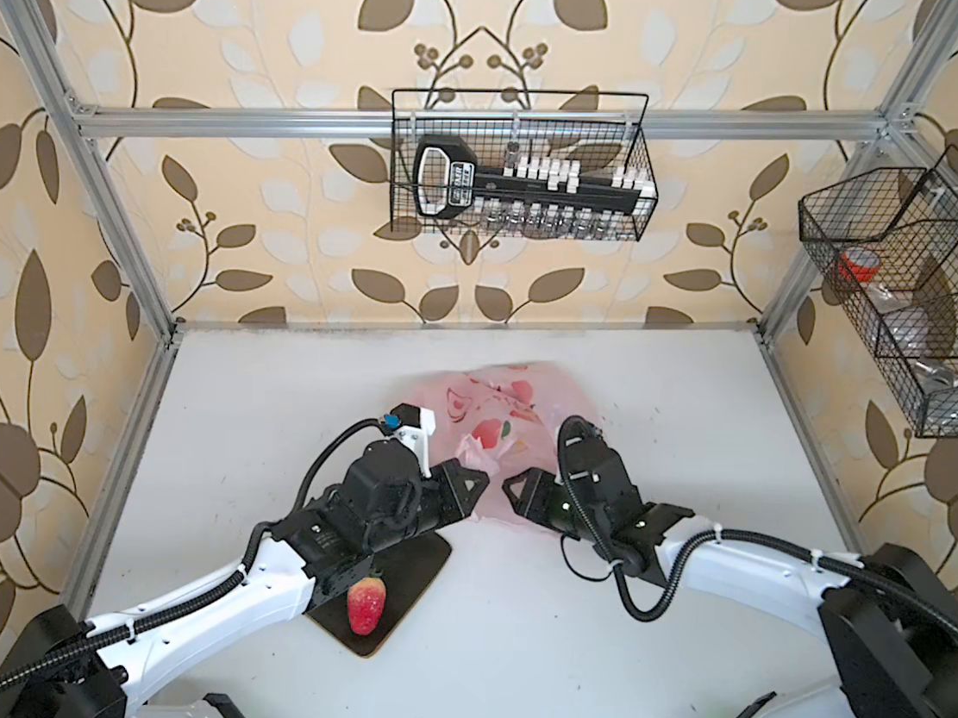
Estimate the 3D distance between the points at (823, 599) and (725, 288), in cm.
83.8
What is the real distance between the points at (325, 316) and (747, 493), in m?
0.814
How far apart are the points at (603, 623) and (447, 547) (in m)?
0.239
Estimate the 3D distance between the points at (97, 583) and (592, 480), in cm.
72.4
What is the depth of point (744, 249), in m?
1.123
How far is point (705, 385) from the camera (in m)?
1.143
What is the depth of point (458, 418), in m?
0.988
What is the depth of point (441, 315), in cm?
125.9
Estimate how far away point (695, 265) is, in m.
1.146
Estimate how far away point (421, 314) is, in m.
1.255
